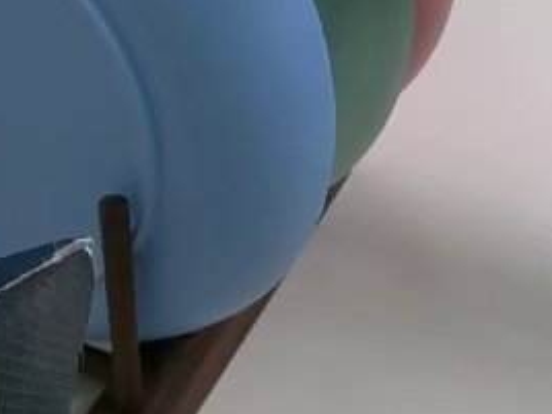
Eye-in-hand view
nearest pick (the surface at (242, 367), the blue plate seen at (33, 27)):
The blue plate seen at (33, 27)
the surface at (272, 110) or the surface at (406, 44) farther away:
The surface at (406, 44)
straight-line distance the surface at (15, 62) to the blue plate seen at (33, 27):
1.3 cm
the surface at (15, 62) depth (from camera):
19.8 cm
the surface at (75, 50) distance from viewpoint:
18.7 cm
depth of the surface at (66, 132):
20.3 cm
